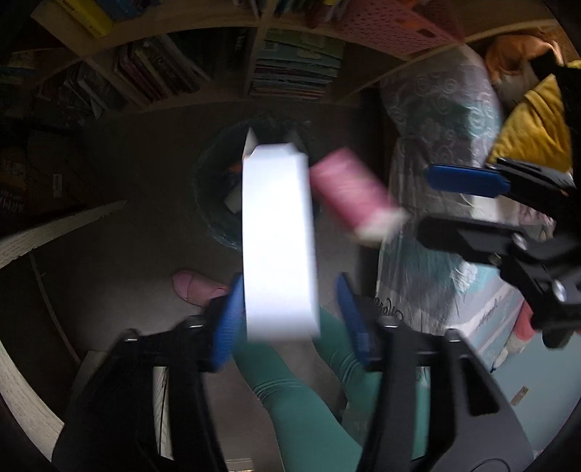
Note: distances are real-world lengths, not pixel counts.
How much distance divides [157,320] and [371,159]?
922 millimetres

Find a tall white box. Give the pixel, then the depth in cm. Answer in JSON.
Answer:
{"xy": [278, 240], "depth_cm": 13.0}

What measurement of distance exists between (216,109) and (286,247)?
61.8cm

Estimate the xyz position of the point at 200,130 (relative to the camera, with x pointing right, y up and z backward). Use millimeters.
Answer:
(-265, 298, -571)

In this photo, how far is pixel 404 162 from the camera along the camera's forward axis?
1.675 ft

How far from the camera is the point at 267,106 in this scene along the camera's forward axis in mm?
599

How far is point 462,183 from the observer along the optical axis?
0.12 m

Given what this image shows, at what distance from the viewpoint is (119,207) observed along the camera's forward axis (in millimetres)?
527

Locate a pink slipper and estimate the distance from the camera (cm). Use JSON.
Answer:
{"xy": [193, 287], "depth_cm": 60.1}

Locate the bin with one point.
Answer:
[214, 203]

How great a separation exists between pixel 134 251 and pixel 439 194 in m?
0.85

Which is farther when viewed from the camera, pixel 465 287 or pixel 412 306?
pixel 412 306

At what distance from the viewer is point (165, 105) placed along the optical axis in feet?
1.69

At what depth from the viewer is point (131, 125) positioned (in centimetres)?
50.3

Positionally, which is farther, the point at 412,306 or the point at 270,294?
the point at 412,306

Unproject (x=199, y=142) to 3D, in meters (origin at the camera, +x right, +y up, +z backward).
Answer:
(-0.266, 0.260, -0.578)

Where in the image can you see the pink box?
(349, 192)

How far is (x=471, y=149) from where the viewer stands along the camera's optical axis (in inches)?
12.13

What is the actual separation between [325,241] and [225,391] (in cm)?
76.9

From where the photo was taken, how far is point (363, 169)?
0.70 meters
